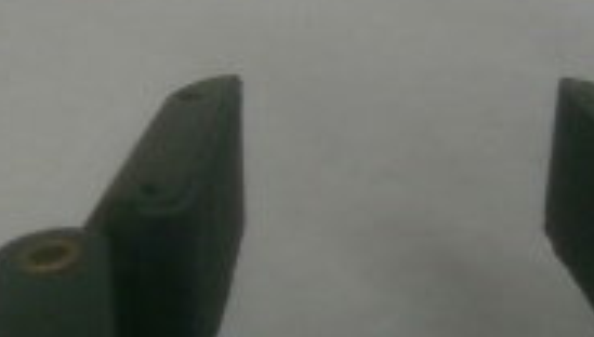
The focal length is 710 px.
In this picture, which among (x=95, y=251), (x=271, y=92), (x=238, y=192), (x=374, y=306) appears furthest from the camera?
(x=271, y=92)

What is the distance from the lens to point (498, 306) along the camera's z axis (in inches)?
5.06

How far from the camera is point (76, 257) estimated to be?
0.07 m

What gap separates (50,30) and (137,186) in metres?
0.10

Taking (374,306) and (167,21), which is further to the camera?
(167,21)

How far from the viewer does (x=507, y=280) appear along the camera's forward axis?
0.13 meters

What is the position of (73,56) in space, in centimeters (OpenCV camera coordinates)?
(-5.0, -2.5, 15.9)

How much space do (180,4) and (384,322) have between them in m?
0.09

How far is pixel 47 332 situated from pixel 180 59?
103 millimetres

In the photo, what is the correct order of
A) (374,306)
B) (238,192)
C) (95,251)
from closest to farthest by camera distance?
(95,251) → (238,192) → (374,306)

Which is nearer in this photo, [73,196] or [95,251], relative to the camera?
[95,251]

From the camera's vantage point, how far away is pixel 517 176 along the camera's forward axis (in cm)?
13.8

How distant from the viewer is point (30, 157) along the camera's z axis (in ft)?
0.49

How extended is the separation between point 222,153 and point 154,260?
0.84 inches

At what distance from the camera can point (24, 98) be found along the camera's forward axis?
0.15 m

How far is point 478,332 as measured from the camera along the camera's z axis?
127 millimetres

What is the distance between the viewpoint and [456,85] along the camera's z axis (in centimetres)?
14.7

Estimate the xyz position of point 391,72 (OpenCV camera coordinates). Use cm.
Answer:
(2.0, -2.1, 15.0)

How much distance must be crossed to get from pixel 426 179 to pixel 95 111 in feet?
0.23

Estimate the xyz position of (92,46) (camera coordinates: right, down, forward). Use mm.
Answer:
(-46, -28, 159)

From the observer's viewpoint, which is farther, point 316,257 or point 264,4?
point 264,4

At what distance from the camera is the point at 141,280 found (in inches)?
2.85

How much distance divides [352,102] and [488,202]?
0.114 ft
